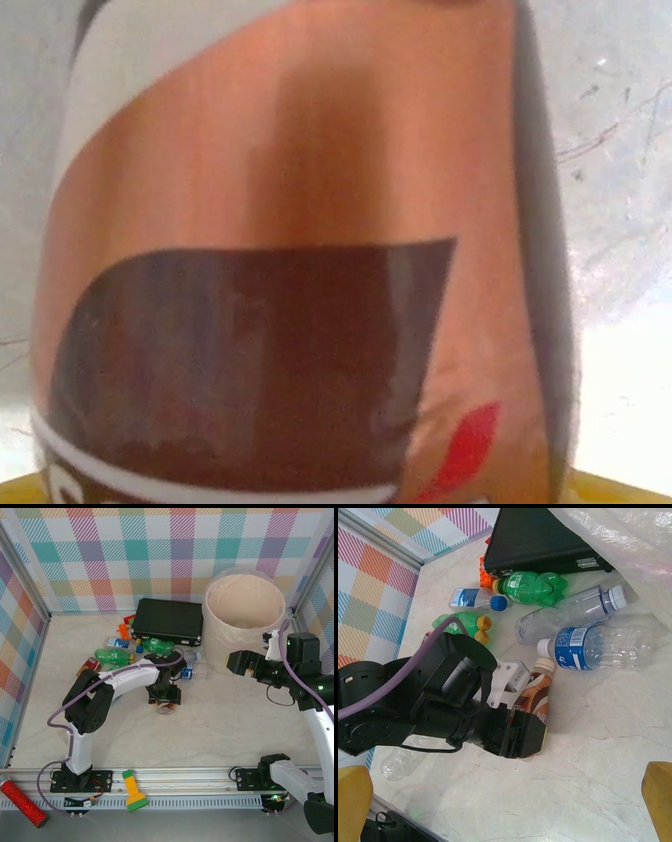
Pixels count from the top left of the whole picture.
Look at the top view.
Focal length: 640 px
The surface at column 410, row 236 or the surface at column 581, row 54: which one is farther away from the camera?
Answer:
surface at column 581, row 54
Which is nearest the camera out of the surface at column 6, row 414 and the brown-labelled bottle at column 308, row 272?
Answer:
brown-labelled bottle at column 308, row 272
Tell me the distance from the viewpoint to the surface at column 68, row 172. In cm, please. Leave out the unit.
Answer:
5.0
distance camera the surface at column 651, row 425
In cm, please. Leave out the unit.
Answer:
12.4
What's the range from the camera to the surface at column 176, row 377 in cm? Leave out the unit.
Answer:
4.6
